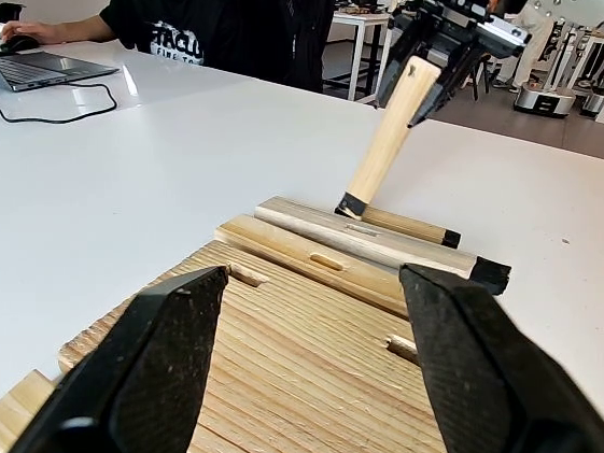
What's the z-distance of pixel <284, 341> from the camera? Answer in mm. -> The depth is 195 mm.
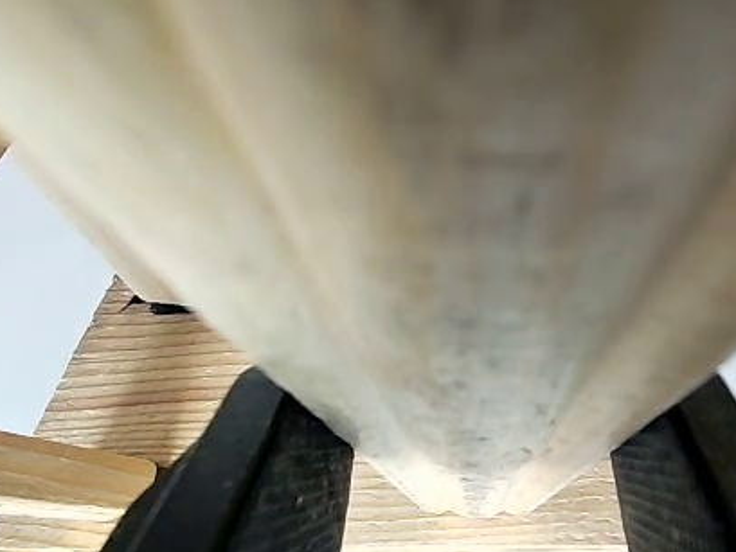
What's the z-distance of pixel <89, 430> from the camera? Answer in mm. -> The depth is 203 mm.
